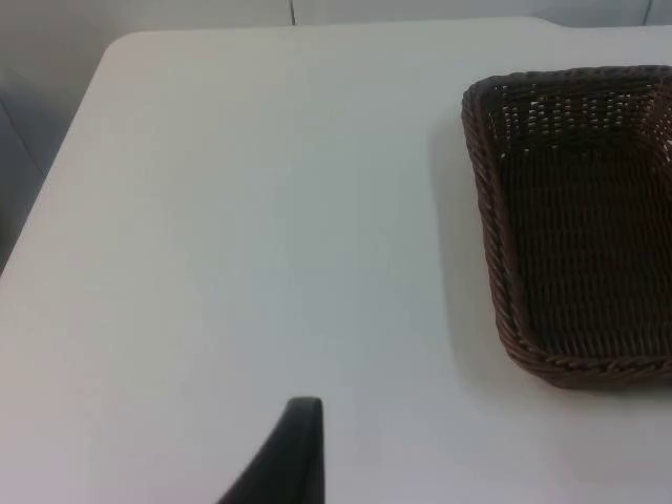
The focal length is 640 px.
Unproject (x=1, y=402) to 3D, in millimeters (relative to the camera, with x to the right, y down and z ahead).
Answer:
(-231, 95, 444)

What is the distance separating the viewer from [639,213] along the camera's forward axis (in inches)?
20.48

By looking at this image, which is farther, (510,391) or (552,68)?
(552,68)

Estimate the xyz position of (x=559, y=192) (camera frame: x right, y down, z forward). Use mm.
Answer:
(183, -59, 540)

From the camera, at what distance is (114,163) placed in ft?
1.976

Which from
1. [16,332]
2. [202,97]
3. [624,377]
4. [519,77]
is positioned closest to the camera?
[624,377]

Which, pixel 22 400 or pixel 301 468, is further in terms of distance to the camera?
pixel 22 400

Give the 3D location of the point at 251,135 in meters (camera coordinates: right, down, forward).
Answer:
(-0.085, -0.123, 0.619)

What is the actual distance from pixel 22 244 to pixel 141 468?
0.788 ft

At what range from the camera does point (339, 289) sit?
494 mm

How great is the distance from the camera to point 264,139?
2.017 feet

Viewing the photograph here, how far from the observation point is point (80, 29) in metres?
0.753

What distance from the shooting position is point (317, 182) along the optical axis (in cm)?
57.3

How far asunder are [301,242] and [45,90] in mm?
487

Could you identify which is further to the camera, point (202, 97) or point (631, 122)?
point (202, 97)

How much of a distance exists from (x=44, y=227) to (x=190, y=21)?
0.321 m

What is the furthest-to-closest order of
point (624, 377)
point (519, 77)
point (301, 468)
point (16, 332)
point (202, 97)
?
1. point (202, 97)
2. point (519, 77)
3. point (16, 332)
4. point (624, 377)
5. point (301, 468)

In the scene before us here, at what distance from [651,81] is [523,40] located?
0.590 feet

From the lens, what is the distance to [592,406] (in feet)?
1.384

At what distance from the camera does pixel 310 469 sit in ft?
0.427

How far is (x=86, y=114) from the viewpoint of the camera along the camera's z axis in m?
0.652

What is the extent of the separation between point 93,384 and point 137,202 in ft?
0.595

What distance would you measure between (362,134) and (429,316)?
21.8 cm
